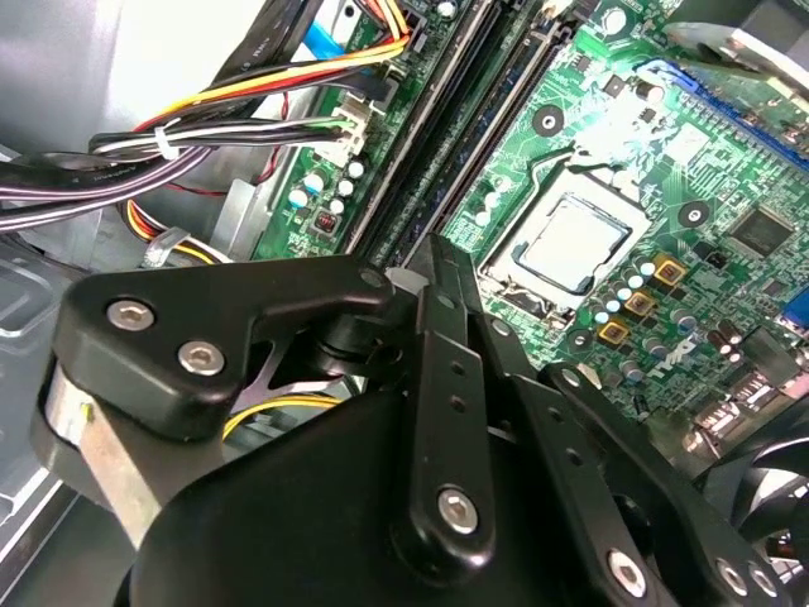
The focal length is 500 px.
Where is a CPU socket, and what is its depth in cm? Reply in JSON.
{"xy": [579, 226], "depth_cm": 20.8}
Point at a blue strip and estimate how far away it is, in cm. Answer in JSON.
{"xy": [319, 41], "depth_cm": 14.8}
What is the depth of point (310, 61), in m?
0.146
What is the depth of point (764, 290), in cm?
22.3
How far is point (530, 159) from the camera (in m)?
0.201
